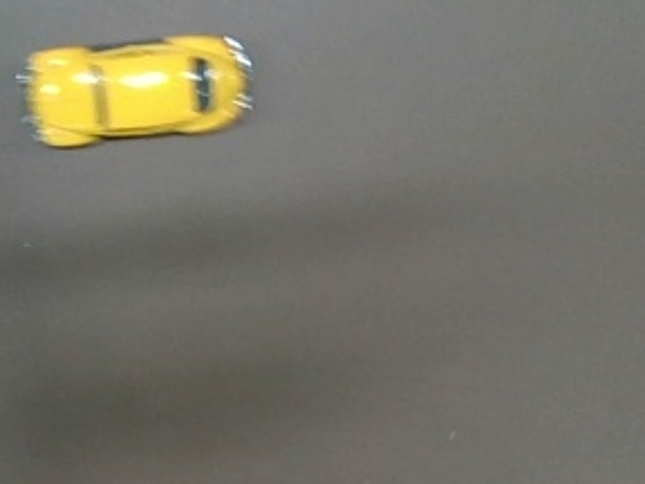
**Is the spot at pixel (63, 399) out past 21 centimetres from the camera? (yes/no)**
Yes

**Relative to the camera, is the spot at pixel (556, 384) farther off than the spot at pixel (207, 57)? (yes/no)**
Yes

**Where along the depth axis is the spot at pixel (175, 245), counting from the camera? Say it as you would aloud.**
Forty-seven centimetres

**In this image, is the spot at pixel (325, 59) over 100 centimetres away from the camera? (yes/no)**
No

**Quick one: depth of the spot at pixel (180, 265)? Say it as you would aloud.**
Forty-seven centimetres

